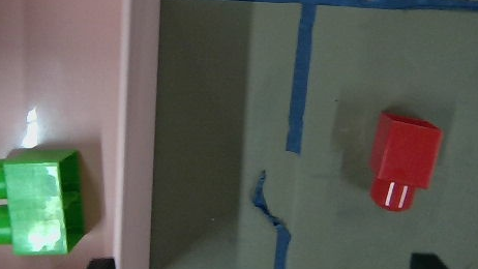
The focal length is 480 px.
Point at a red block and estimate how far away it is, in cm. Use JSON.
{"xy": [407, 142], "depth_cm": 28.6}
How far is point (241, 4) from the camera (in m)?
0.315
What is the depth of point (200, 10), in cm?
31.8
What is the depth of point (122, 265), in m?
0.245
